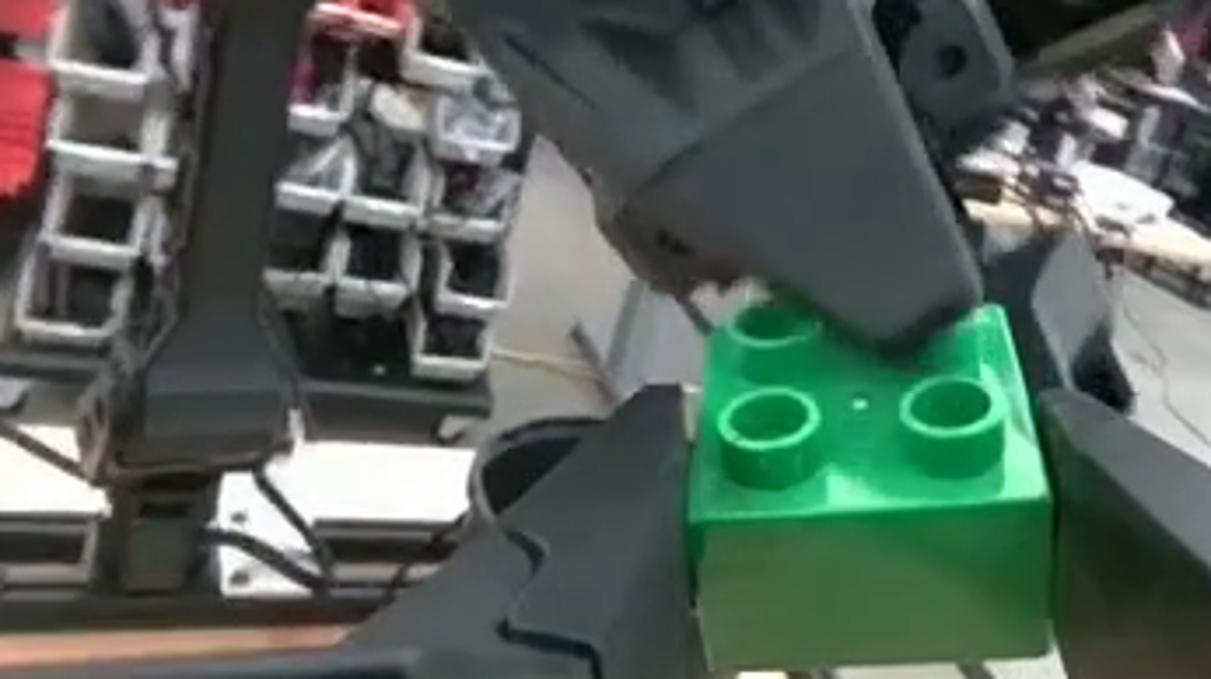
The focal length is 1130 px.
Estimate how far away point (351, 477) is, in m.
0.74
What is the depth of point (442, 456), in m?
0.80
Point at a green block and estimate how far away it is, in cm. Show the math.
Location: (866, 488)
Opposite edges: (868, 351), (868, 663)
Apparent size = 663 - 351 = 312 px
Actual size: about 2.8 cm
Depth = focal length * actual size / apparent size = 1130 * 2.8 / 312 = 10.1 cm
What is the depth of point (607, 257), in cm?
369.8
